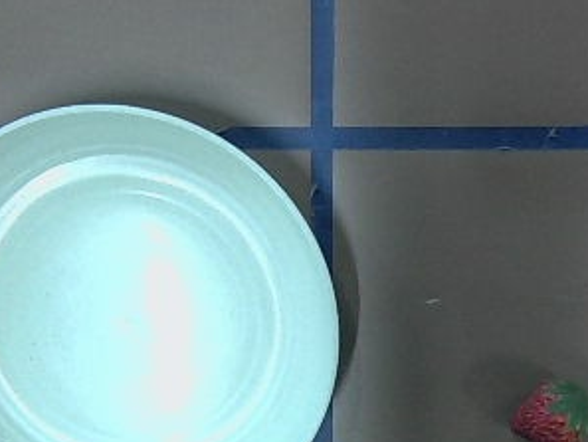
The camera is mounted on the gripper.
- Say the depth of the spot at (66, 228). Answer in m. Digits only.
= 0.420
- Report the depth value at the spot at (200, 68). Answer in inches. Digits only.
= 16.1
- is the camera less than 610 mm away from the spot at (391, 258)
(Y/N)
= Y
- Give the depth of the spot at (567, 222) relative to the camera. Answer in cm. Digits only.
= 40.4
